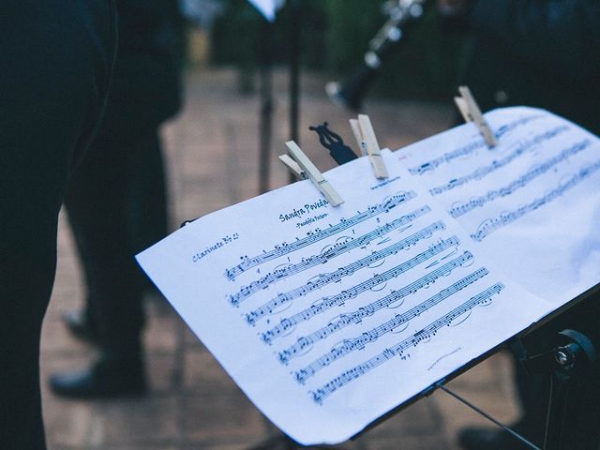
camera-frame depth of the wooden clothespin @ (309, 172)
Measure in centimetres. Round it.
78 centimetres.
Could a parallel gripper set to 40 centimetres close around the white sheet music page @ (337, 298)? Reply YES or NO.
YES
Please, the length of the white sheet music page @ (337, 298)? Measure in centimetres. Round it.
29 centimetres end to end.
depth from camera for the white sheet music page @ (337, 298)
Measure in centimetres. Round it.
Maybe 74 centimetres.
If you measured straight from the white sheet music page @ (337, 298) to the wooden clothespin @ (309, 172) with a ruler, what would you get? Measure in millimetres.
approx 105 millimetres
